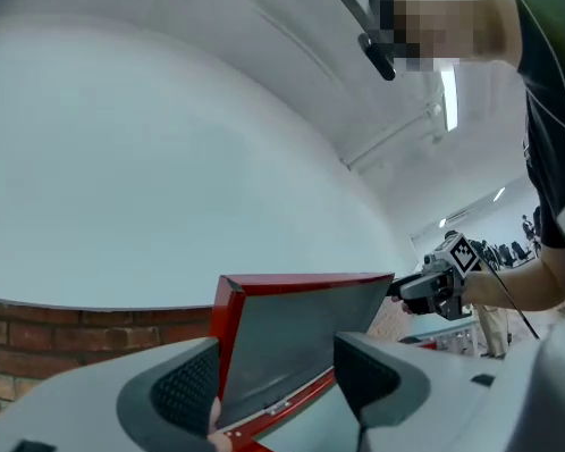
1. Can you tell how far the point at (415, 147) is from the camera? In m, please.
2.448
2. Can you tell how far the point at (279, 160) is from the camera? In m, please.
0.807
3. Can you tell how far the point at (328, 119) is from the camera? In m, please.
1.866
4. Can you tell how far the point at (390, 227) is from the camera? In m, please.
2.777
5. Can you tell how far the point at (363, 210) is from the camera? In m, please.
1.638
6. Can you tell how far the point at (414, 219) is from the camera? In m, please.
2.940
